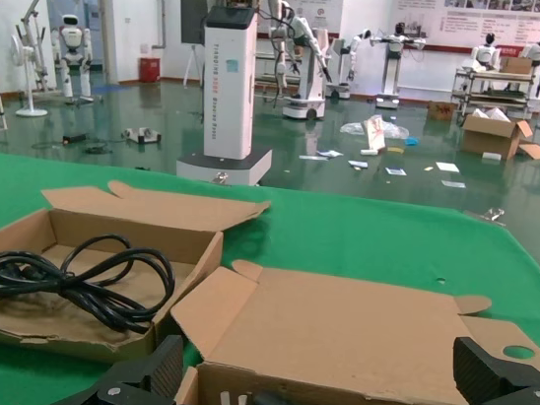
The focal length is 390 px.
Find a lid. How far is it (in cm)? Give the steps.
Location: (163, 208)
Endpoints: (44, 190), (249, 218)
Size in pixels = sqrt((249 - 44)^2 + (218 - 190)^2) = 207 px
Actual size: about 30.6 cm
Depth = focal length * actual size / size in pixels = 390 * 30.6 / 207 = 57.7 cm
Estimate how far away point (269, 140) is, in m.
4.474
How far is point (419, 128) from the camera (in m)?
5.704
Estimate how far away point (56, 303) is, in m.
0.414
